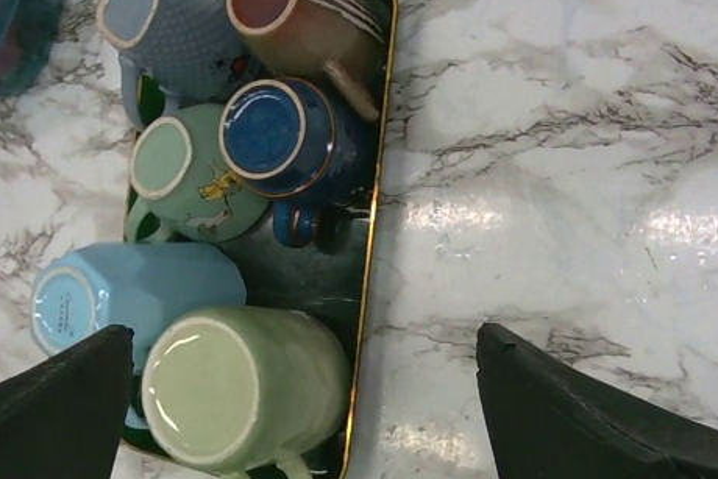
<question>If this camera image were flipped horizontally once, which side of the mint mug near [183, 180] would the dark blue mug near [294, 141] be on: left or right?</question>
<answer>left</answer>
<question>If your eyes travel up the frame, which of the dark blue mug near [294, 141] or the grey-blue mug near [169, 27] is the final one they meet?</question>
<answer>the grey-blue mug</answer>
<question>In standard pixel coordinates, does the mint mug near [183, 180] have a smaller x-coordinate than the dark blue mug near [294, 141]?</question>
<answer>yes</answer>
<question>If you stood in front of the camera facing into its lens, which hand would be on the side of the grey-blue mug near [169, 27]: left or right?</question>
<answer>right</answer>
